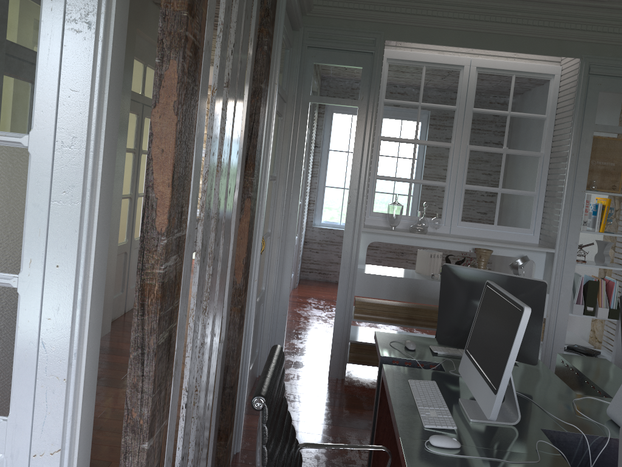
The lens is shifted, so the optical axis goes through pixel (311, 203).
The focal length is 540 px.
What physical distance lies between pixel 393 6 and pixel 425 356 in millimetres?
2599

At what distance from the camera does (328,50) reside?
4.15m

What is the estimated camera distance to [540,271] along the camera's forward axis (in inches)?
171

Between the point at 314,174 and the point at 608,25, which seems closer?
the point at 608,25

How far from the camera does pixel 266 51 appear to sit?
101 inches

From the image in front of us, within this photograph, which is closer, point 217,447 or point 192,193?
point 192,193

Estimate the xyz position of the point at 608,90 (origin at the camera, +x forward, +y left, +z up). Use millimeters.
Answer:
(4039, -2238, 849)

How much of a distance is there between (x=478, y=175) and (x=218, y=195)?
2987 mm

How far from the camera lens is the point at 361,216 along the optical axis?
4183 millimetres

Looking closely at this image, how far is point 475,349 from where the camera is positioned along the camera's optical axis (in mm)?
2199

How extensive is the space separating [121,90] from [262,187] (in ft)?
4.15

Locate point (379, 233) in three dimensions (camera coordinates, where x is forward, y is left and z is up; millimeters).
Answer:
(4380, -556, -247)

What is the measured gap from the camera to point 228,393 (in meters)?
2.66

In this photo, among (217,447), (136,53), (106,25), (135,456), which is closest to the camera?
(135,456)

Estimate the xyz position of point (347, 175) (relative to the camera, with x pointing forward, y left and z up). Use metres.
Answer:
(8.08, -0.55, 0.42)

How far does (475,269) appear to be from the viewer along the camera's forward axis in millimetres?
2584

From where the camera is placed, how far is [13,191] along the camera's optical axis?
5.38 feet

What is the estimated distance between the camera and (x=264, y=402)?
4.44 ft

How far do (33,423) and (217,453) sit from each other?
1238 millimetres

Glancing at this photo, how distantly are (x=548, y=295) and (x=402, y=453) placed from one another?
2.86m

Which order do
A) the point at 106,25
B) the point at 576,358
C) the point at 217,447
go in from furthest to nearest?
the point at 576,358 > the point at 217,447 > the point at 106,25

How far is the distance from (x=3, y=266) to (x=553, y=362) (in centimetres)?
392

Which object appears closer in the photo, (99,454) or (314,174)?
(99,454)
